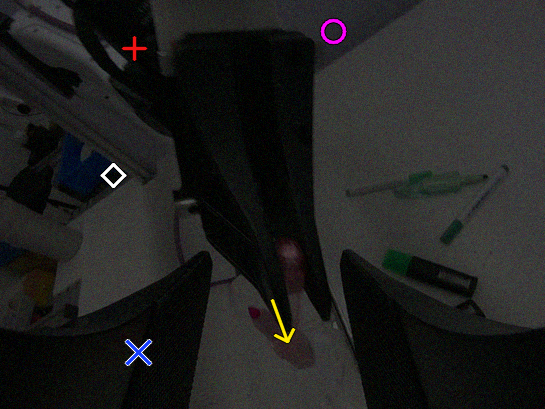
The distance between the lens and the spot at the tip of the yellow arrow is 7 inches.
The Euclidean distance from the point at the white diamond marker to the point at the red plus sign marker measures 37 inches.
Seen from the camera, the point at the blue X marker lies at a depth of 3 inches.
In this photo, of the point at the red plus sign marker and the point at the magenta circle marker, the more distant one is the point at the magenta circle marker.
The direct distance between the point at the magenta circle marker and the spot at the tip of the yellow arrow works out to 27 inches.
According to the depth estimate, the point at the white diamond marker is 40 inches from the camera.
